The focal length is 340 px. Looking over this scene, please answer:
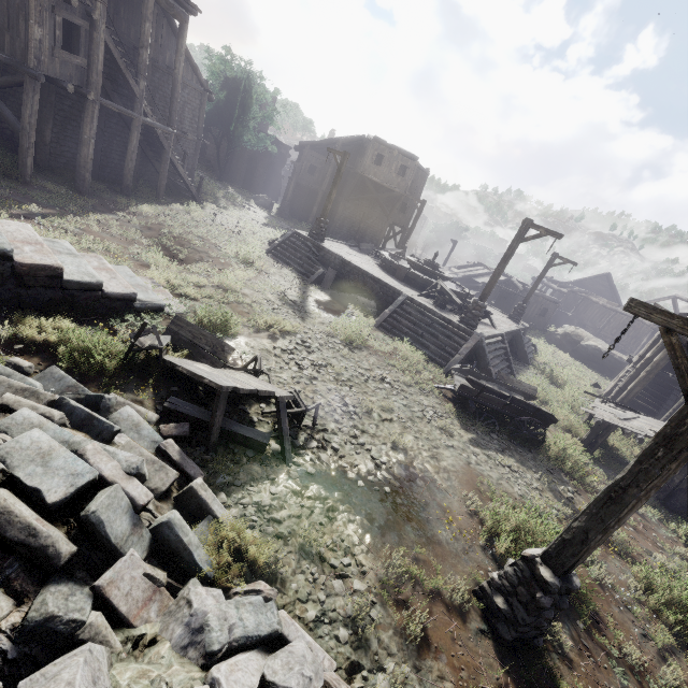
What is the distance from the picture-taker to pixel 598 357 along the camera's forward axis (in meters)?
27.8

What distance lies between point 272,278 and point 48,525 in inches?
511

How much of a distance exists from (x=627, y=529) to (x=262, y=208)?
33.4 metres

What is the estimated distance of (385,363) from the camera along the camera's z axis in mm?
11852

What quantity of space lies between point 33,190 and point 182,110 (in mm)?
12072

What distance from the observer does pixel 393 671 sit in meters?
3.96

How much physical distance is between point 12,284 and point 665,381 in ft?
84.1

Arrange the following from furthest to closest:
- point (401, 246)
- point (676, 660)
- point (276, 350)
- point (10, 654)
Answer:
1. point (401, 246)
2. point (276, 350)
3. point (676, 660)
4. point (10, 654)

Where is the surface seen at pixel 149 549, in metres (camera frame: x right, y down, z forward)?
(-2.11, 2.23, 3.73)

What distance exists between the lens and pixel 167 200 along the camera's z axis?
68.1 ft

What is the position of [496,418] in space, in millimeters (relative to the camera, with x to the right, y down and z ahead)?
(4819, 2367, 10898)

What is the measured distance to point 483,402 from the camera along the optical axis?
10758 millimetres

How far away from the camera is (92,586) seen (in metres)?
3.11

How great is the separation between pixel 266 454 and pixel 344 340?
6.62 m

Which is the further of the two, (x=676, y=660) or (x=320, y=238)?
(x=320, y=238)

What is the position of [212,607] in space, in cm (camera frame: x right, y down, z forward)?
(-129, 258, 336)

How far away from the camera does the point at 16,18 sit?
39.2ft

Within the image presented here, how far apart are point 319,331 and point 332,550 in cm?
792

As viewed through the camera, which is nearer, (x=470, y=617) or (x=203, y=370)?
(x=470, y=617)

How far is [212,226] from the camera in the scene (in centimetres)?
1880

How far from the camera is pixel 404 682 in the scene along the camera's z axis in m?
3.89

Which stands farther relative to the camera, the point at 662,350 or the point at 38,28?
the point at 662,350

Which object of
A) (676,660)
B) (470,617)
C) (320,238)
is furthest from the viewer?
(320,238)
